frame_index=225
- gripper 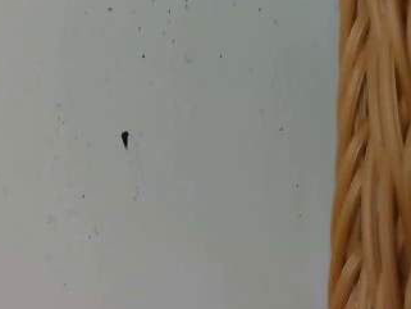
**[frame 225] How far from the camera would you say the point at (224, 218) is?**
Approximately 25.9 cm

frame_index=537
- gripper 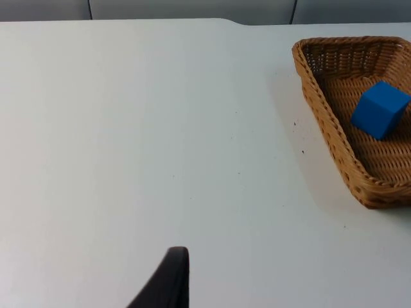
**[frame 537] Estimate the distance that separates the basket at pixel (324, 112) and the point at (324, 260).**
Approximately 18.4 cm

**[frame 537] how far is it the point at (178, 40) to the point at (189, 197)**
Approximately 34.7 cm

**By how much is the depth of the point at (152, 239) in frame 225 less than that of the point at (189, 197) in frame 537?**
22.8 cm

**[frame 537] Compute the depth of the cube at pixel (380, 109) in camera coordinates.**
Approximately 51.3 cm

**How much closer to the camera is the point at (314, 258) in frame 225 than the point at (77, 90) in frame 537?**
32.7 cm

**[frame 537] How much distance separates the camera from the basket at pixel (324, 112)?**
Approximately 50.0 cm

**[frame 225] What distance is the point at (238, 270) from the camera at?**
Approximately 26.2 cm

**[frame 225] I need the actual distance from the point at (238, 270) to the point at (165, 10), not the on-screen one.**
Approximately 8.9 cm

